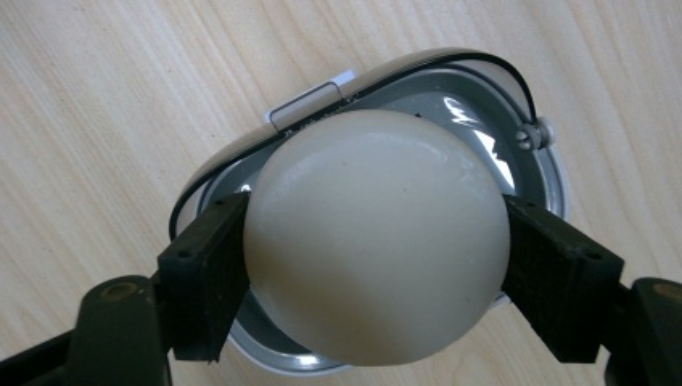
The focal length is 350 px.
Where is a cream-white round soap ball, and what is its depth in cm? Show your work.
Pixel: (377, 224)
Edges: (245, 238), (509, 238)
Apparent span = 509 − 245 = 264 px
True span ≈ 6.2 cm
Depth = focal length × true span ÷ apparent span = 350 × 6.2 ÷ 264 = 8.2 cm
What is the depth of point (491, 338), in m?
0.181
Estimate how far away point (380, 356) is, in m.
0.083
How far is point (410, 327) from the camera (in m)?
0.081
